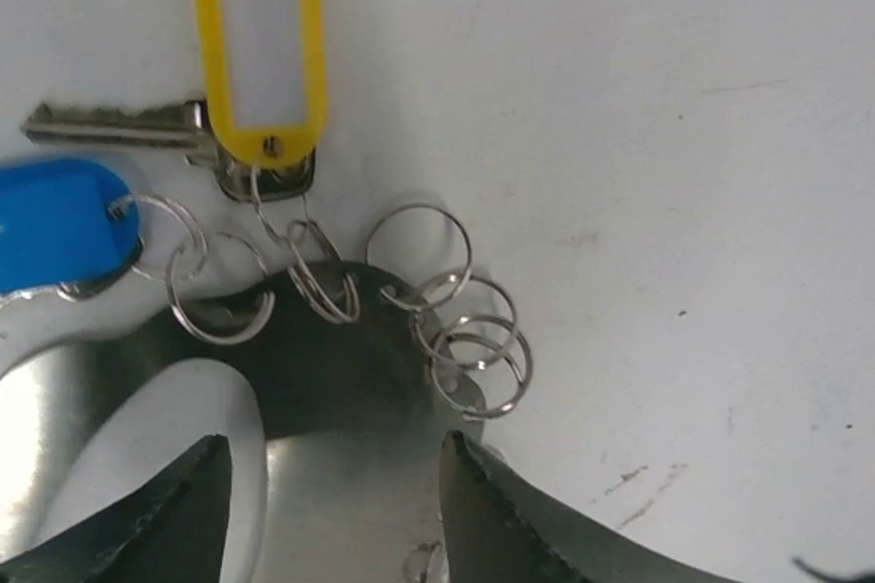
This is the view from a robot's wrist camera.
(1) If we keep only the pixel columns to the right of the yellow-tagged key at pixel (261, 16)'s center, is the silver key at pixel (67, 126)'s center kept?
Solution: No
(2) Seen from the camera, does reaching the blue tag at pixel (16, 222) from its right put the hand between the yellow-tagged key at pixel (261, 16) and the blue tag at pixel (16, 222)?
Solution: Yes
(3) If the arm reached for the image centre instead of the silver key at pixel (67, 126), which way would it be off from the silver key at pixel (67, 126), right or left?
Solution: Right
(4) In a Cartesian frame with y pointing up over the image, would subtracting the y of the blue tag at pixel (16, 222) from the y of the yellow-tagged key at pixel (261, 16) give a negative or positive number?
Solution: Positive
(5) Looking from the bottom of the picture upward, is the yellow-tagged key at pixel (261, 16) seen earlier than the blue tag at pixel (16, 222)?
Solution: No
